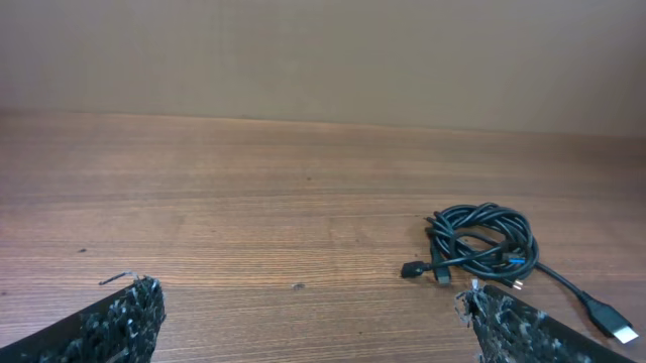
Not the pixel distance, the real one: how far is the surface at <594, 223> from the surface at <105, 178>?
642 mm
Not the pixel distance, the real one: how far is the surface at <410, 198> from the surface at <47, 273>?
397 mm
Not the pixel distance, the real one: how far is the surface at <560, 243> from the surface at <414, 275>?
214 mm
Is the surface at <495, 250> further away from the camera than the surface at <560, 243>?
No
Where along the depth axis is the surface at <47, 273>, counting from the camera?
286 mm
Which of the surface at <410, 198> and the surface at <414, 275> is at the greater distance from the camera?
The surface at <410, 198>
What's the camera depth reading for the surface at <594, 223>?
436 mm
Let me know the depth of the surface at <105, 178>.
408 mm
